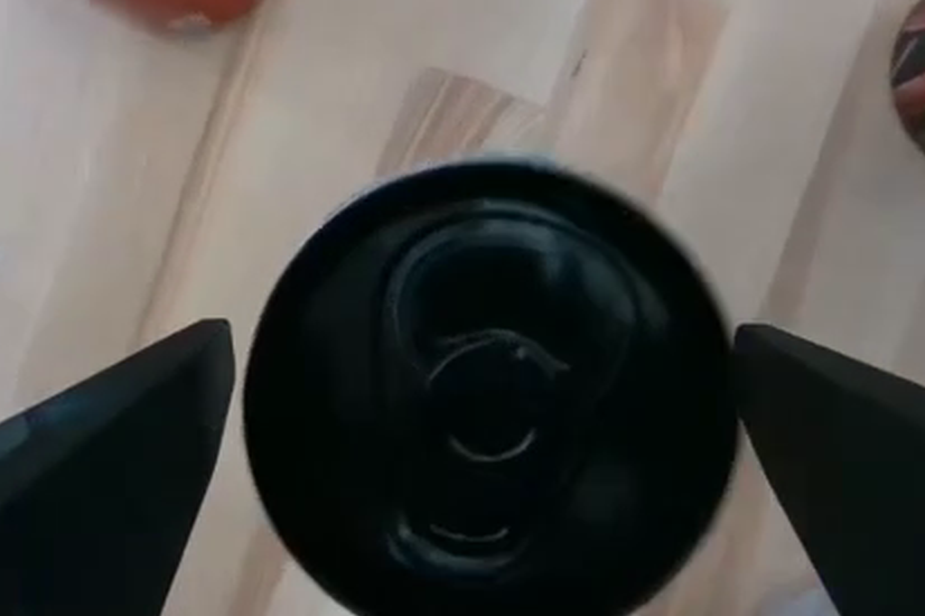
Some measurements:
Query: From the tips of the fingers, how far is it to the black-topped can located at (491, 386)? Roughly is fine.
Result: 1 centimetre
